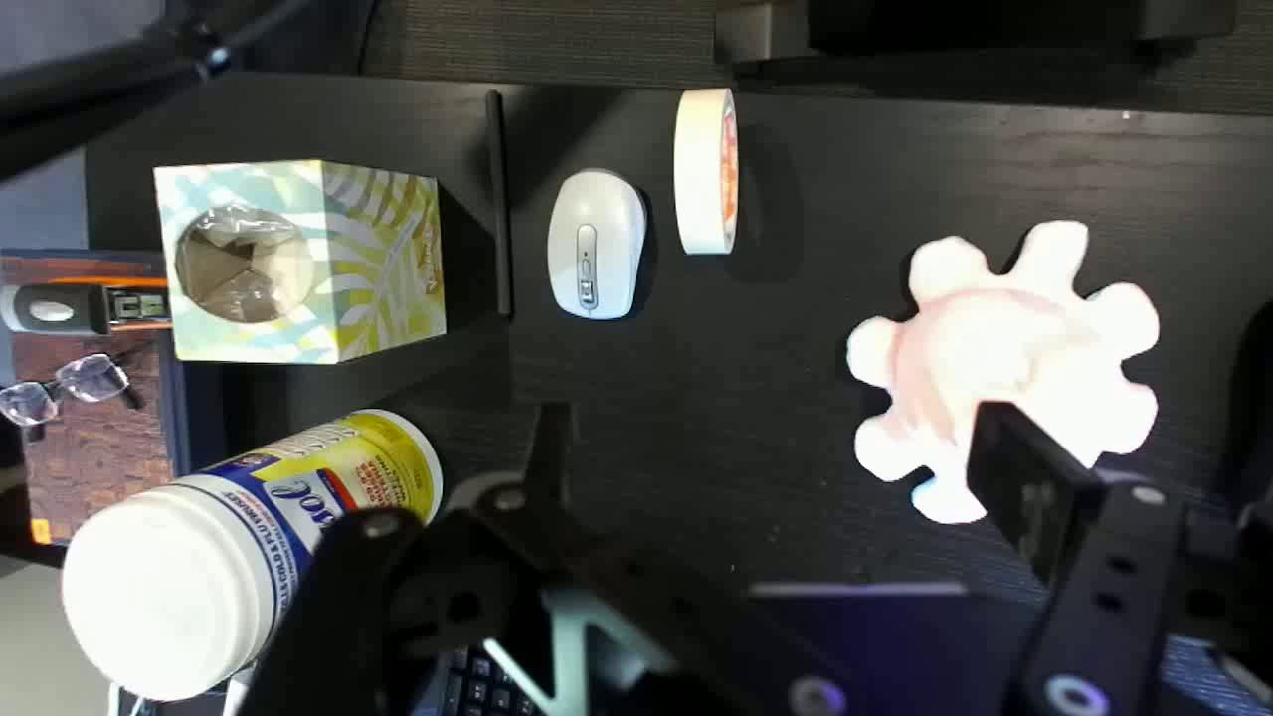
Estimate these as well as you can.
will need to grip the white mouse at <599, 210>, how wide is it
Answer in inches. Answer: About 2.4 in across.
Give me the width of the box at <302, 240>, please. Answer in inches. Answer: Around 4.4 in, I'd say.
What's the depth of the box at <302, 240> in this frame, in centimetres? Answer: Estimated at 40.4 cm.
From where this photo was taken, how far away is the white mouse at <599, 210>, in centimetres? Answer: It's about 46.0 cm away.
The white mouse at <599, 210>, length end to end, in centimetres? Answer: Probably 9.7 cm.
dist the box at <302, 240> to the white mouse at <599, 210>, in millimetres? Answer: 173 mm or so.
